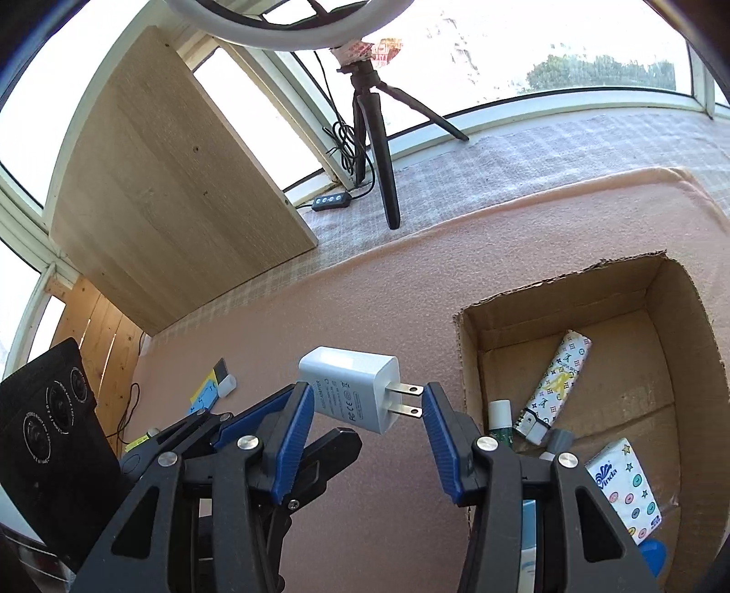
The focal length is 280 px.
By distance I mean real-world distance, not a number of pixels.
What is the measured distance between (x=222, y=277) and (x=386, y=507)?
15.86 inches

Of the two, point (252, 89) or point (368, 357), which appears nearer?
point (368, 357)

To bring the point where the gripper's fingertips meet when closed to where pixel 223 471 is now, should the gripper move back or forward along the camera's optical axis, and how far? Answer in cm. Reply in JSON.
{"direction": "back", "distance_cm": 6.9}

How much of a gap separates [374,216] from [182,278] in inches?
13.76

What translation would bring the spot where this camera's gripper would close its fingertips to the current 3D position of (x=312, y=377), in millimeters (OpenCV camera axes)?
(-27, -7, 4)

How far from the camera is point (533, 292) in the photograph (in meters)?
0.144

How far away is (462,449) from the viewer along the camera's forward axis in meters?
0.073

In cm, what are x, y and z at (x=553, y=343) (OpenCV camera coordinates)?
(13.7, 1.9, 17.2)

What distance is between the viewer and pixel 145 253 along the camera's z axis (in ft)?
1.224

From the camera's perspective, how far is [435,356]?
8.70 inches

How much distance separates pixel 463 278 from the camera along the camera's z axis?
239mm

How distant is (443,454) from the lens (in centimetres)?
8.0

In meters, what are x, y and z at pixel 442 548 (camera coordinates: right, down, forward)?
(0.054, 0.166, 0.145)

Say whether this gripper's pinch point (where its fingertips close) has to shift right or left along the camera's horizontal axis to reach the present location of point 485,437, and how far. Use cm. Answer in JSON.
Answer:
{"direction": "right", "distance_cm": 3.7}

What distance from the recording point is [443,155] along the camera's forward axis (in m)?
0.343

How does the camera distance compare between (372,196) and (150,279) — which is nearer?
(372,196)

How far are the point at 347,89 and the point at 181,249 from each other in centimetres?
34.7

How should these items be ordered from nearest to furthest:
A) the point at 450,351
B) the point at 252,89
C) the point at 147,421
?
the point at 450,351, the point at 252,89, the point at 147,421

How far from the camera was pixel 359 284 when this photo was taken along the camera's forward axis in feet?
0.970

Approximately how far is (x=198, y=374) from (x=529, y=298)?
43.8 centimetres

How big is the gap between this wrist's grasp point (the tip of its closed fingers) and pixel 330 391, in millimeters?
18

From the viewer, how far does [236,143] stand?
0.253m

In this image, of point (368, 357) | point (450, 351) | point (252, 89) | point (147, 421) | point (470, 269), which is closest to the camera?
point (368, 357)

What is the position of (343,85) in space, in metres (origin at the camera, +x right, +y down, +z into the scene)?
(-0.031, -0.319, 0.291)

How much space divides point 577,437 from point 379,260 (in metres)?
0.250

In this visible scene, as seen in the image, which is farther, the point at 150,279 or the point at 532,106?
the point at 150,279

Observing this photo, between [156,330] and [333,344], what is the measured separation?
1.816 ft
